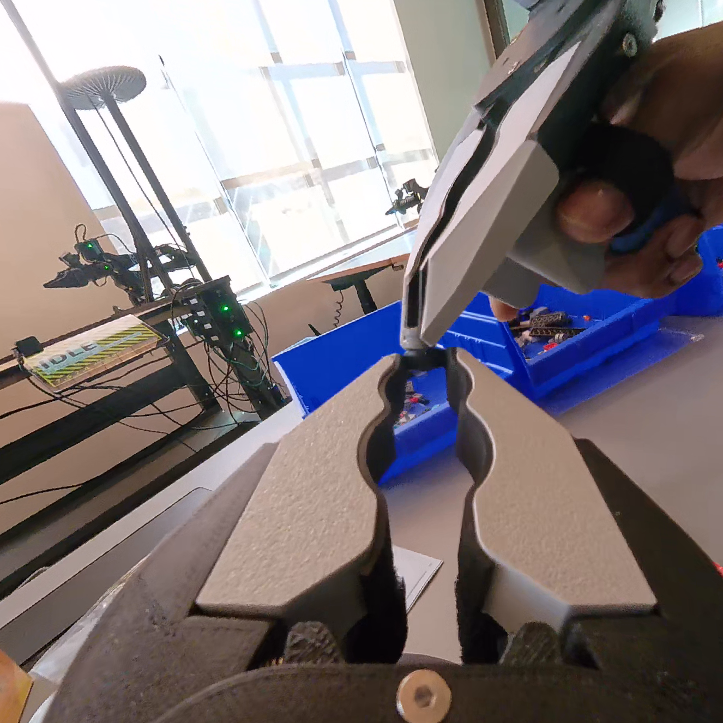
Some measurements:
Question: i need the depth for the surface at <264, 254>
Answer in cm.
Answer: It's 324.0 centimeters away.

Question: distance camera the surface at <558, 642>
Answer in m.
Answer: About 0.055 meters.

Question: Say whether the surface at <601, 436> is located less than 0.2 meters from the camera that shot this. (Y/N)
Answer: N.

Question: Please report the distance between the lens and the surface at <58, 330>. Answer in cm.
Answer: Around 229.8 centimeters.

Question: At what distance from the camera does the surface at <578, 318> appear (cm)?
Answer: About 60.3 centimeters.

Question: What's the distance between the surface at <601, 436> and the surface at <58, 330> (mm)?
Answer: Roughly 2519 millimeters in a straight line.

